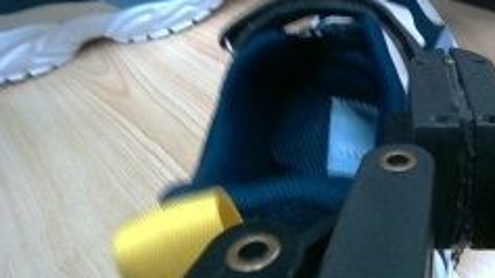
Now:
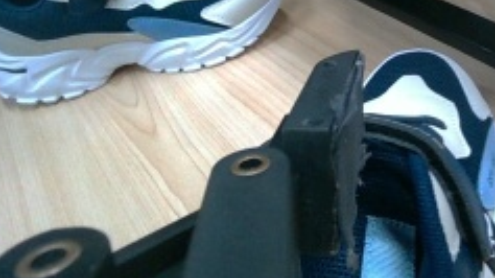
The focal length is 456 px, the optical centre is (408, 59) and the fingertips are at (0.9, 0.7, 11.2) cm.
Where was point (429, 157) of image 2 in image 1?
[379, 17]
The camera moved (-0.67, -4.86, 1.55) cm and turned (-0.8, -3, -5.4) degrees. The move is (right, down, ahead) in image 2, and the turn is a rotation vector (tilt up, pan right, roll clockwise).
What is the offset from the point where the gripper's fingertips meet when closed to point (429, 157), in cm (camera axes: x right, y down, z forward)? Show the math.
Match in image 1: (379, 17)
Lens distortion: small
Corrected for the turn = (379, 17) rotated by (0.8, 3, 5.4) degrees = (407, 9)
Shift in y = 9 − 157 = -148 px
Pixels from centre = 9 − 59 = -50 px
Depth = (focal length × move down − pixels from centre × move ahead) ÷ shift = (456 × (-4.86) − (-50) × 1.55) ÷ (-148) = (-2216.16 − (-77.5)) ÷ (-148) = -2138.66 ÷ (-148) = 14.5 cm
Right of the camera = (x − centre x) × depth ÷ focal length = (429 − 408) × 14.5 ÷ 456 = 0.7 cm
Down from the camera = (y − centre y) × depth ÷ focal length = (157 − 59) × 14.5 ÷ 456 = 3.1 cm
Offset = (right, down, depth) − fingertips = (0.7, 3.1, 14.5) − (0.9, 0.7, 11.2) = (-0.2, 2.4, 3.3) cm
Is that point where the fingertips would close? no
